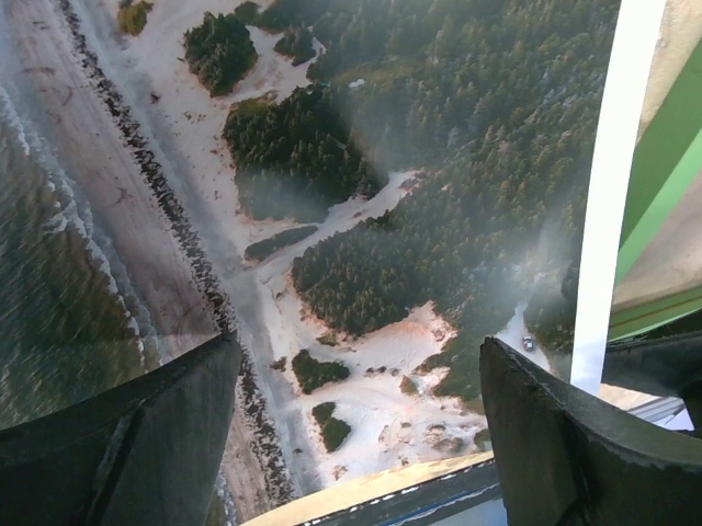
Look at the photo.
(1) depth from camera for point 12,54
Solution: Approximately 3.3 inches
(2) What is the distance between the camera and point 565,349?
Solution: Approximately 8.7 inches
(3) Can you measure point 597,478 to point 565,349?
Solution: Approximately 6.6 inches
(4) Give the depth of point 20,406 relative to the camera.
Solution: Approximately 5.1 inches
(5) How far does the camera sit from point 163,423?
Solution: Approximately 3.8 inches
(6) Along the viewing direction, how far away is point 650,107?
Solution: Approximately 6.9 inches
